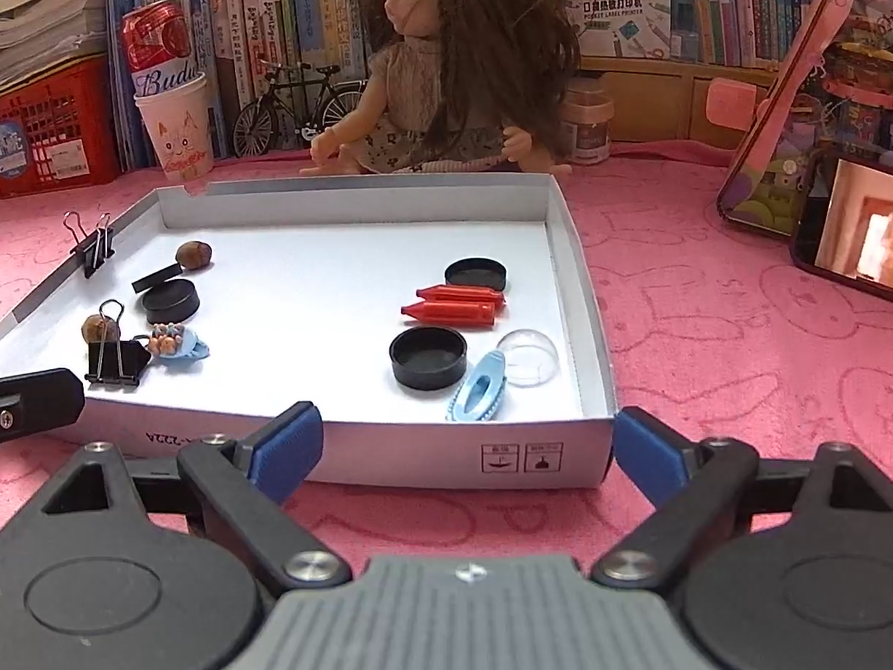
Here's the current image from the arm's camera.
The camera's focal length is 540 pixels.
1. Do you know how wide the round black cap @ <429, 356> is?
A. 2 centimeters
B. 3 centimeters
B
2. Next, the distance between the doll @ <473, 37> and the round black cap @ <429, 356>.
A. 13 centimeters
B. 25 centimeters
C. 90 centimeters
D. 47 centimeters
B
